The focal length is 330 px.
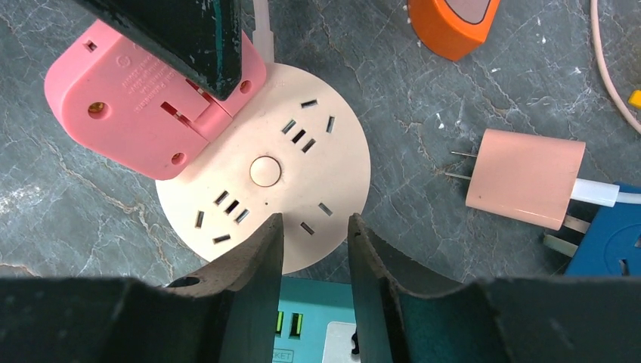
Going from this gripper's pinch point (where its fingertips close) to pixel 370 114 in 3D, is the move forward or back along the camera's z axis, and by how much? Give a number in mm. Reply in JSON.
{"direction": "forward", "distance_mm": 33}

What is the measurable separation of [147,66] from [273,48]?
7.5 centimetres

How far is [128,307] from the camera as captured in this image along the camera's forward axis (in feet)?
0.110

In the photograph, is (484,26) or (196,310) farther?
(484,26)

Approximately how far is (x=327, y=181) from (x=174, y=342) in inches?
4.51

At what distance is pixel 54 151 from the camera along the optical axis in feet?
0.585

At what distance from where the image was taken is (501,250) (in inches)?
7.52

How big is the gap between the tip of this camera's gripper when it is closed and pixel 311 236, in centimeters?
1.1

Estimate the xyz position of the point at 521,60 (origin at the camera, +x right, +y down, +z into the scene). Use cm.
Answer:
(11.4, -6.9, 18.3)

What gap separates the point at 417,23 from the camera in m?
0.173

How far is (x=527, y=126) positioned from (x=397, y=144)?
0.077 m

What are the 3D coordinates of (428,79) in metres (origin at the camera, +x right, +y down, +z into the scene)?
(0.061, -0.057, 0.182)

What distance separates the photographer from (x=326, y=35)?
178mm

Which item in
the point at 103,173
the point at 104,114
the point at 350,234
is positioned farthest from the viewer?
the point at 103,173

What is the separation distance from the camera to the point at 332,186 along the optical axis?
0.154 m

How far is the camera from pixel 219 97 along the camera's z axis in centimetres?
12.1

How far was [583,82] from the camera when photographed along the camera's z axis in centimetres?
18.5

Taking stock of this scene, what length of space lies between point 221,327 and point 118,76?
83 millimetres

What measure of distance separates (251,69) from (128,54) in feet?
0.154

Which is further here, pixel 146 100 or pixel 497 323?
pixel 146 100

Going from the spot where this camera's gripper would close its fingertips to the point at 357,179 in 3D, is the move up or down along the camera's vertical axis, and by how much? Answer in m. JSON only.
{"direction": "up", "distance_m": 0.018}

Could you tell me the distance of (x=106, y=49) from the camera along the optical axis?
0.091 metres

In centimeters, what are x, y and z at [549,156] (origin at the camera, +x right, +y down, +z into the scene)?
(10.6, -1.2, 14.9)

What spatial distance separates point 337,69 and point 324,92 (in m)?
0.036

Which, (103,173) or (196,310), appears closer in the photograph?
(196,310)

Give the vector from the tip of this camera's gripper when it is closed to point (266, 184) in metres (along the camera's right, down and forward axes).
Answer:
(-0.023, -0.016, 0.002)

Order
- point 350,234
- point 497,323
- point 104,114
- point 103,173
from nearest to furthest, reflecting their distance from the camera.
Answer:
1. point 497,323
2. point 104,114
3. point 350,234
4. point 103,173
